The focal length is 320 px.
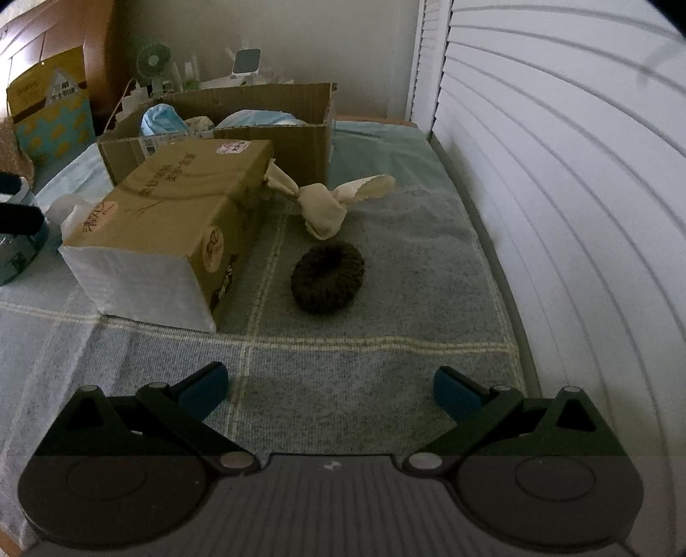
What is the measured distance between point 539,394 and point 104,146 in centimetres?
39.2

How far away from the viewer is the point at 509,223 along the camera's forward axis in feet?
0.70

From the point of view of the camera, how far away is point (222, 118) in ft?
1.05

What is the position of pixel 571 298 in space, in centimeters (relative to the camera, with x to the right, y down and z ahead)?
(12.6, 0.2, 13.9)

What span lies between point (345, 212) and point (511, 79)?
0.18 m

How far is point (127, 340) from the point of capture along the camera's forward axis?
15.6cm

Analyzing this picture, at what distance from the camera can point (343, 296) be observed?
17.0cm

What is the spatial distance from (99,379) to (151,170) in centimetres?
13.4

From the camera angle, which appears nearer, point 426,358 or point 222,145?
point 426,358

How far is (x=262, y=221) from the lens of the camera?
217 mm

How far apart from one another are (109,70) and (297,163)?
2.797 feet

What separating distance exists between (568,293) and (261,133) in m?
0.23

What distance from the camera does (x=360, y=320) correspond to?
0.17m

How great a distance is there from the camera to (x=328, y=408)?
0.14m

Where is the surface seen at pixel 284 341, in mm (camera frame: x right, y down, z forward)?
(-28, 25, 164)

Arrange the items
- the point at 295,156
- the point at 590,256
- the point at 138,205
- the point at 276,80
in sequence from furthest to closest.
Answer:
the point at 276,80 → the point at 295,156 → the point at 138,205 → the point at 590,256

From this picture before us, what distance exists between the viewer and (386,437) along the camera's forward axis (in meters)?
0.13

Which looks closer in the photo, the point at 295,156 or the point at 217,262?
the point at 217,262

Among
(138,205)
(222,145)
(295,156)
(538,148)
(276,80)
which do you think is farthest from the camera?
(276,80)

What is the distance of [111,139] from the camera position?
22.8 cm

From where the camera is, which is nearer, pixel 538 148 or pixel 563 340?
pixel 563 340

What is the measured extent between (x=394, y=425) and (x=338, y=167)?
9.35 inches

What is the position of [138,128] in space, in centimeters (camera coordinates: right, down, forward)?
(-22.3, -18.6, 27.0)
